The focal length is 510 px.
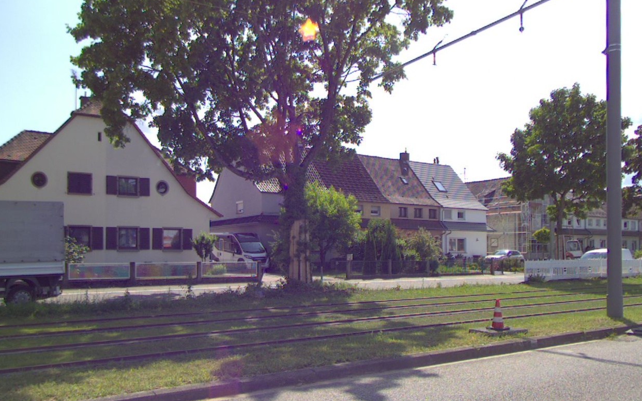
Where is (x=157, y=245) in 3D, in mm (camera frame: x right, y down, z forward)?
(-9475, 2494, 28642)

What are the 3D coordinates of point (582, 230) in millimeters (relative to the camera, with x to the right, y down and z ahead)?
(30809, 3603, 63760)

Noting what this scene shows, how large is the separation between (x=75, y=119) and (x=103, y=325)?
20.2 m

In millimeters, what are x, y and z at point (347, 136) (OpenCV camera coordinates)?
(968, -2387, 20253)

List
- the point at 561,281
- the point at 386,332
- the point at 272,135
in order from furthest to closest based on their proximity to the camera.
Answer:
the point at 561,281, the point at 272,135, the point at 386,332

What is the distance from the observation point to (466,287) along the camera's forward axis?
19.6m

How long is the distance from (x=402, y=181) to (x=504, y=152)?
20.5 metres

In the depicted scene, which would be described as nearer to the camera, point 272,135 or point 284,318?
point 284,318

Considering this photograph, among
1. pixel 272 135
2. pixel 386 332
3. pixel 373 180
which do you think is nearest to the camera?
pixel 386 332

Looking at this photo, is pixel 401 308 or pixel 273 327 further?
pixel 401 308

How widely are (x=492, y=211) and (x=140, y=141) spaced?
4178cm

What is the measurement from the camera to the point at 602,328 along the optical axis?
400 inches

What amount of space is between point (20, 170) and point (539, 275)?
2589 cm

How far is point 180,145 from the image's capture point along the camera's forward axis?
17111mm

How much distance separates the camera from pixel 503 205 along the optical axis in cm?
5732

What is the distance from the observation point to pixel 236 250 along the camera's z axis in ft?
113

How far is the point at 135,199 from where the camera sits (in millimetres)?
28098

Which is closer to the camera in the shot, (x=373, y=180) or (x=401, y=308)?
(x=401, y=308)

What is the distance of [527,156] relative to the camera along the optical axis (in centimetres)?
2798

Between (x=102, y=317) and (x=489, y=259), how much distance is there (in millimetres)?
30772

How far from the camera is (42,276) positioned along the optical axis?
1315 centimetres

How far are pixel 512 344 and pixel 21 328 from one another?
886 cm

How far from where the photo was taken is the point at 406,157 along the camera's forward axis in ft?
174
